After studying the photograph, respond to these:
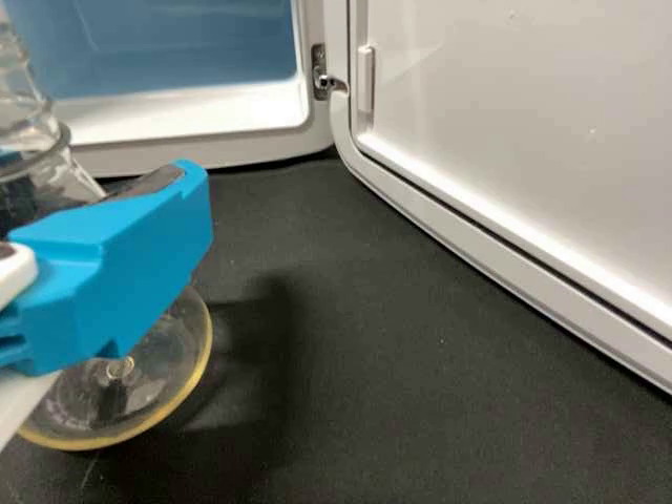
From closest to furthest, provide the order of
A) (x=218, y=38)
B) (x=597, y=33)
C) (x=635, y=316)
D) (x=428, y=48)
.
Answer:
(x=597, y=33) < (x=635, y=316) < (x=428, y=48) < (x=218, y=38)

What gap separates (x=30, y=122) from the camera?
0.421 ft

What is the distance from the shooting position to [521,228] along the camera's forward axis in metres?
0.197

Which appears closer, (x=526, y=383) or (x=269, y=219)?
(x=526, y=383)

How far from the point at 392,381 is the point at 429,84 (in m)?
0.139

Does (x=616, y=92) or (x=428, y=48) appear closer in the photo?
(x=616, y=92)

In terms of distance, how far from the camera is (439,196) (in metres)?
0.234

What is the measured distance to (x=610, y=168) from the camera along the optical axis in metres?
0.157

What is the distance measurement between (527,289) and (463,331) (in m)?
0.034

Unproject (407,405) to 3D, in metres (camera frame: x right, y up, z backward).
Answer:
(0.030, -0.061, -0.182)

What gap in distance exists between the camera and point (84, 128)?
1.087 ft

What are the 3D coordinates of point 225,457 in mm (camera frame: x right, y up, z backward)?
(-40, -76, -171)

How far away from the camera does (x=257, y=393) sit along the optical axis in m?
0.191

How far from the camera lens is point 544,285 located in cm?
19.6

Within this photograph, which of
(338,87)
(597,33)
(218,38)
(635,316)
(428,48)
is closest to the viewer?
(597,33)

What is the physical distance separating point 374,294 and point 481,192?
7.1 centimetres

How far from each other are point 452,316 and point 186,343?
120mm

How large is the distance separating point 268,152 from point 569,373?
9.26 inches

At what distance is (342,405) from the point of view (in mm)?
184

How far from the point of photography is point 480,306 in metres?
0.220

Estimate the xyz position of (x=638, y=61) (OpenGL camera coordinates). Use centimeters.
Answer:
(9.1, 5.7, -13.7)

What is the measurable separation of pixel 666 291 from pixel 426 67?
0.136 meters
